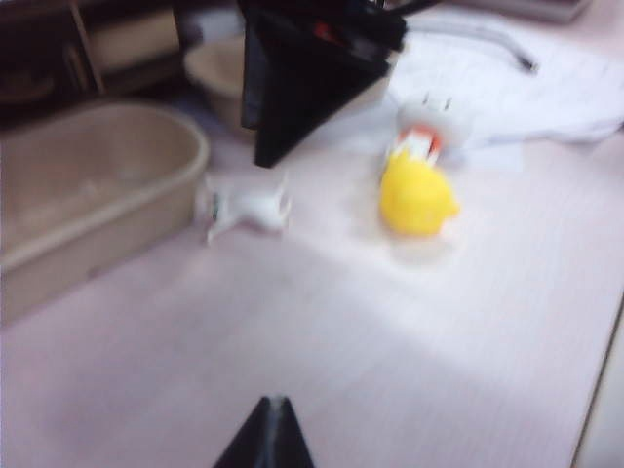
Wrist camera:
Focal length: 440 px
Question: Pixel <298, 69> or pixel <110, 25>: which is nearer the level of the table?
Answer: Pixel <110, 25>

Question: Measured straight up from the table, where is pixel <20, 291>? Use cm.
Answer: 2.4 cm

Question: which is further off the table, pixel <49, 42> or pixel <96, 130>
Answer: Pixel <49, 42>

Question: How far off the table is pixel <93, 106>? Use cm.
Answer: 4.4 cm

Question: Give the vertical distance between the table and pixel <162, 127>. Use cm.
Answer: 3.4 cm

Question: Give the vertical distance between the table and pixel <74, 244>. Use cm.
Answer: 3.9 cm

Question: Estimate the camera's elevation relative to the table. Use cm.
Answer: 18.3 cm

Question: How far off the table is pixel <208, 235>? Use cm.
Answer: 0.0 cm

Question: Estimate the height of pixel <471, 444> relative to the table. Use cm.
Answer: 0.0 cm

